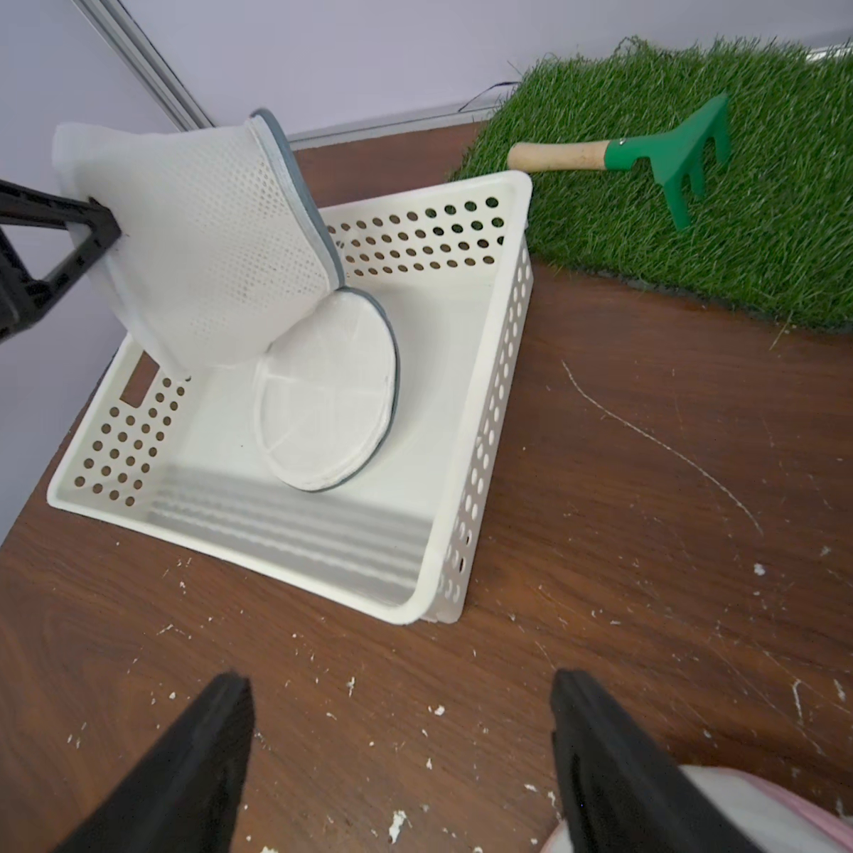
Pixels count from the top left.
The up/down move of the end effector in its own frame that lines it up with the laundry bag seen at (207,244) is 51 mm up.
The horizontal offset in the image from the tool tip to the laundry bag is 114 mm left.
The axial distance from the jaws to the laundry bag is 260 mm.
